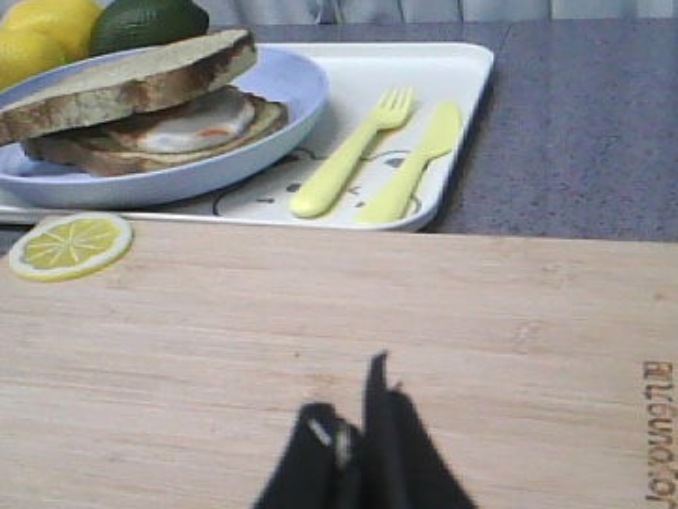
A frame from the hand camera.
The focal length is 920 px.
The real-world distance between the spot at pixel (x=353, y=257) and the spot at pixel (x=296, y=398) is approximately 3.7 inches.
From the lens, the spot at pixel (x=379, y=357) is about 13.4 inches away.
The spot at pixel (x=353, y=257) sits 16.2 inches from the camera.
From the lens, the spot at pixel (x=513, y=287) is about 14.8 inches away.
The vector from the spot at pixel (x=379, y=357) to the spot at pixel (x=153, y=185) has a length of 7.5 inches.
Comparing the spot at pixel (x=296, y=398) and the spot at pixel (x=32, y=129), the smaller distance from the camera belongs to the spot at pixel (x=296, y=398).
